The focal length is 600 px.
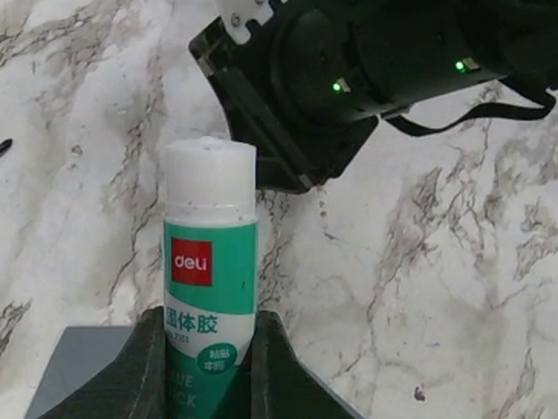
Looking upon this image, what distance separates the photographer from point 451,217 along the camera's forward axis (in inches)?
17.95

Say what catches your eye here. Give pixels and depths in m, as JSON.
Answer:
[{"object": "glue stick", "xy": [210, 280], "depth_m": 0.115}]

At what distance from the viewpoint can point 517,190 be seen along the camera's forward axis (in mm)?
484

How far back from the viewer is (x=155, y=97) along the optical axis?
41.4 cm

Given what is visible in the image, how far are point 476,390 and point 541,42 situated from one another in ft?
0.934

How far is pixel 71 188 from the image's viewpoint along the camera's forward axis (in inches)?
14.75

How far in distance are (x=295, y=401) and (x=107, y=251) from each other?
300mm

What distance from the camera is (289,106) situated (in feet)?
0.977

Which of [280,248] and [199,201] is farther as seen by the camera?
[280,248]

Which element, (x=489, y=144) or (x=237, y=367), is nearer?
(x=237, y=367)

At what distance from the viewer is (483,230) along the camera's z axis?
46.1 centimetres

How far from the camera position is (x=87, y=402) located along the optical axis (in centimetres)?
8.6

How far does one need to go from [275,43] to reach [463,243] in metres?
0.233

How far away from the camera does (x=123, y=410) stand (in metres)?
0.084

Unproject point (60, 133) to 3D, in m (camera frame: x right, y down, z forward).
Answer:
(-0.142, -0.049, 0.385)

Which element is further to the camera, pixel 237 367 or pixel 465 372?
pixel 465 372

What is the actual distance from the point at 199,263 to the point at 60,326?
0.264m

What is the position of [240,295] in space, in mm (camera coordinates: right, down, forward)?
(-8, 17, 118)
